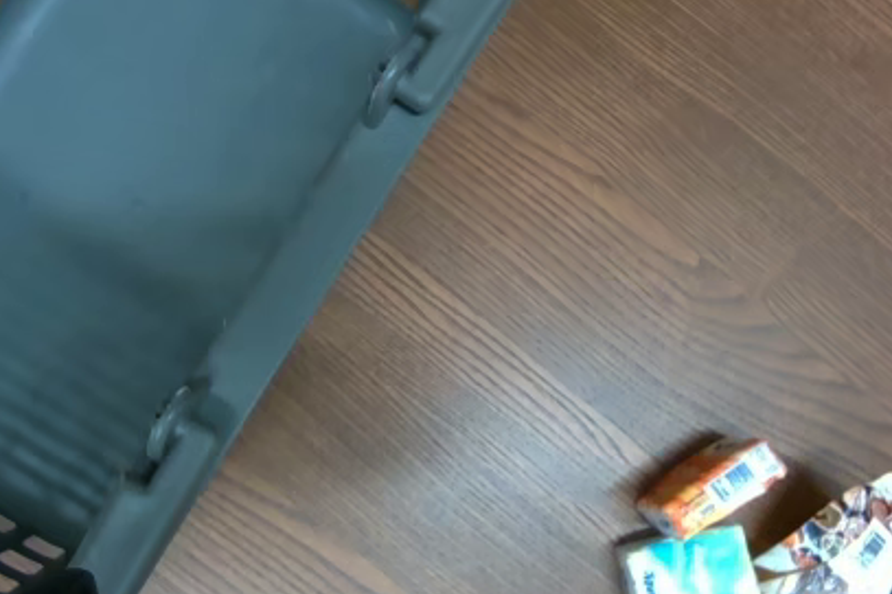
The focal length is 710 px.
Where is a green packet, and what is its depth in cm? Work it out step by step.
Pixel: (689, 577)
Endpoints: (628, 593), (749, 563)
Size in the image = sqrt((749 - 628)^2 + (593 - 563)^2) = 125 px
True size: about 7.6 cm
Distance = focal length * true size / size in the image = 710 * 7.6 / 125 = 43.2 cm
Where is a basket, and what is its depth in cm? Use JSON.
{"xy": [82, 150], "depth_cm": 40.8}
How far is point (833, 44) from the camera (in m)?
0.482
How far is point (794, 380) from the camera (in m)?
0.468
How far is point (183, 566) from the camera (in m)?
0.428
